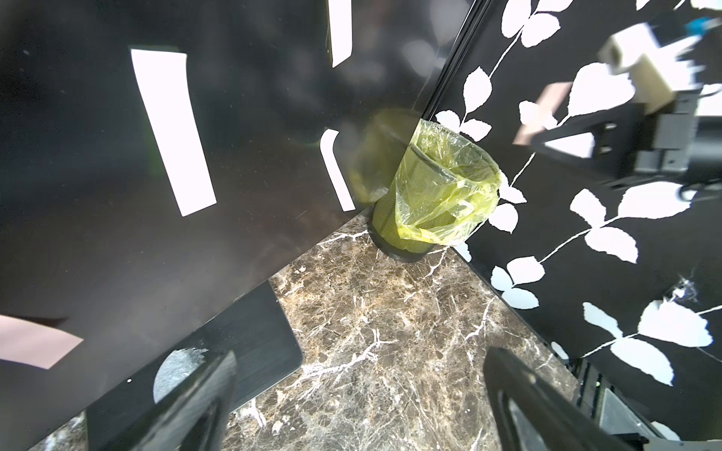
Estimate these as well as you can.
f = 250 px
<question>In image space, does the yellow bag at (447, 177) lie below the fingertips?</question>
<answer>no</answer>
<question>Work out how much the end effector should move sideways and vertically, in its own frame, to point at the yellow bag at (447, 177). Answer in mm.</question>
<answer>right 168 millimetres and down 57 millimetres</answer>
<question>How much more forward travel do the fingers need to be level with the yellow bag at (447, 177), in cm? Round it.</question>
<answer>about 38 centimetres</answer>
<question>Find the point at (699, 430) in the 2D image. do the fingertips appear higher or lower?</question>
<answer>higher</answer>
